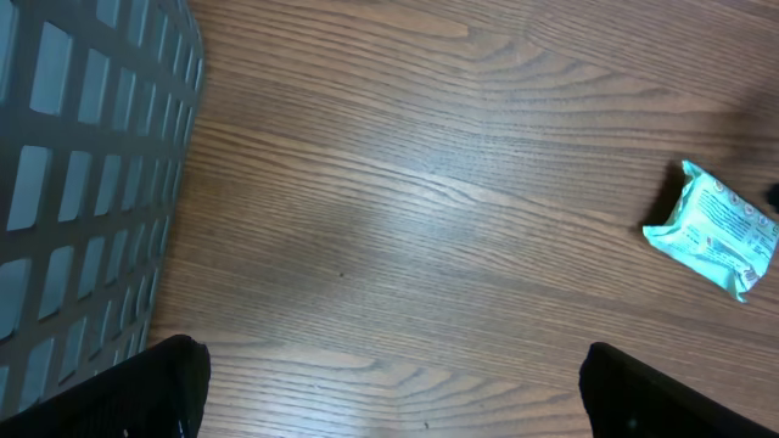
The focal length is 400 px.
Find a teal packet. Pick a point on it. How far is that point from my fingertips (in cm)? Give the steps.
Where the fingertips would meet: pixel (387, 360), depth ≈ 9.5 cm
Teal packet: pixel (718, 235), depth ≈ 33.2 cm
Forward = object depth - fingertip depth = 33.2 - 9.5 = 23.7 cm
Right of the fingertips ≈ 27.9 cm
Down from the fingertips ≈ -2.1 cm
Total distance = √(forward² + right² + down²) = √(23.7² + 27.9² + (-2.1)²) = 36.7 cm
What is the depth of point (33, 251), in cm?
12.9
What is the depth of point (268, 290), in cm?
31.9
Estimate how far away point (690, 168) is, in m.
0.33
